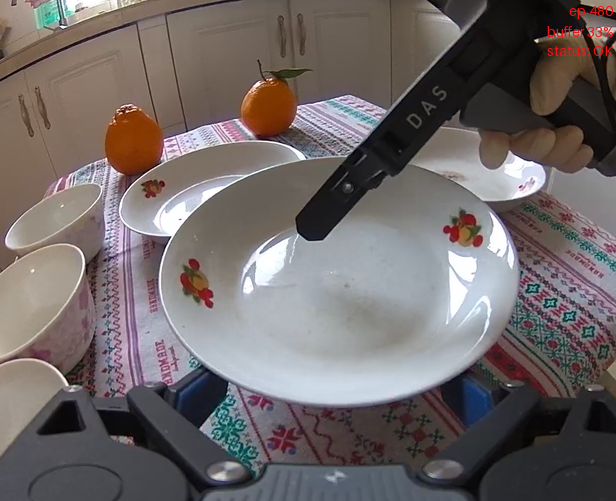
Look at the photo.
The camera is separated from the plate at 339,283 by 193 millimetres.
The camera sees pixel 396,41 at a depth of 1158 millimetres.
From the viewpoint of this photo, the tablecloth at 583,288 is 220 millimetres away.
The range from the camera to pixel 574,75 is 146 millimetres.
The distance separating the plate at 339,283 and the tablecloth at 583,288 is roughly 191 millimetres.
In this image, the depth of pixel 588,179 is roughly 677 millimetres.
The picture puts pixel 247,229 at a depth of 220 millimetres.
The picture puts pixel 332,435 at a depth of 166 millimetres.
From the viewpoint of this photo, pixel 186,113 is 1075 millimetres away.
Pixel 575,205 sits 735 millimetres from the camera.
